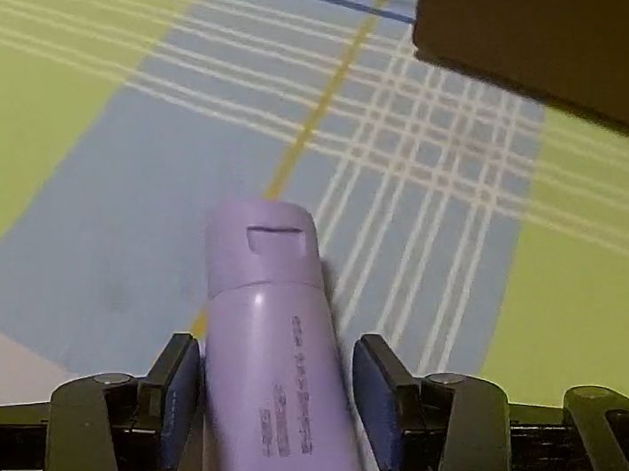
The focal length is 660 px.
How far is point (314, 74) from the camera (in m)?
0.234
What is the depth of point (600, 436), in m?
0.074
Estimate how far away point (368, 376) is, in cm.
12.1
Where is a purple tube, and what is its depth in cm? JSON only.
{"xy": [277, 376], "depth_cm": 12.5}
